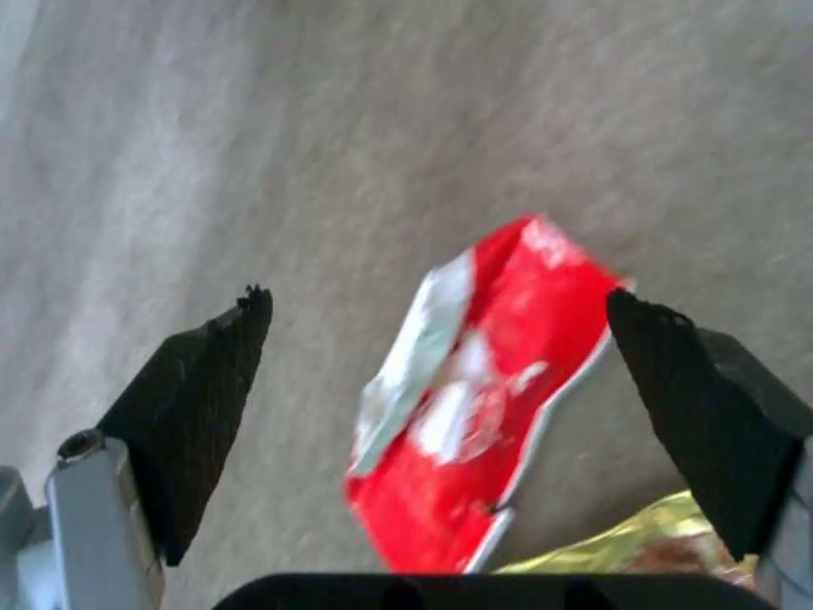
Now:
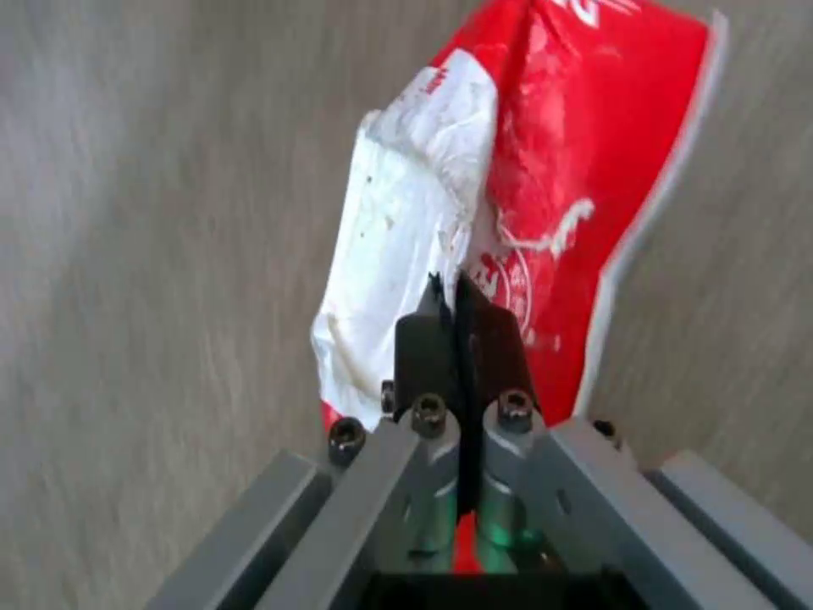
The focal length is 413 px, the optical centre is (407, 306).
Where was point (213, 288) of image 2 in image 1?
[302, 285]
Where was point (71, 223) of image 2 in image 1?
[188, 253]
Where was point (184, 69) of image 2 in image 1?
[256, 120]
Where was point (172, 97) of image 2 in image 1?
[250, 143]
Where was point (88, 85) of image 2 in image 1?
[183, 143]
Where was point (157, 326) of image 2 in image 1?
hidden
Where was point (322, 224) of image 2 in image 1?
[377, 226]
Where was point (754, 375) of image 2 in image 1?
[690, 289]
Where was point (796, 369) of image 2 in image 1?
[718, 281]
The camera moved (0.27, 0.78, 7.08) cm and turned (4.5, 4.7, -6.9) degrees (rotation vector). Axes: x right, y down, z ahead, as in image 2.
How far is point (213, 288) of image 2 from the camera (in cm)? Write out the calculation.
Same point in image 1: (302, 285)
Lens distortion: small
Corrected for the turn = (302, 285) rotated by (-4.5, -4.7, 6.9) degrees = (267, 302)
Shift in x = 267 - 213 = 54 px
Pixels from centre = 267 - 407 = -140 px
Depth = (focal length * move right - pixels from centre * move ahead) / shift = (413 * 0.27 - (-140) * 7.08) / 54 = (111.51 - (-991.2)) / 54 = 1102.71 / 54 = 20.4 cm
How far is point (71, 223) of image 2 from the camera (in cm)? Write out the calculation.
Same point in image 1: (188, 253)
Lens distortion: small, but non-square pixels can throw off triangulation
Estimated depth ~ 24.0 cm
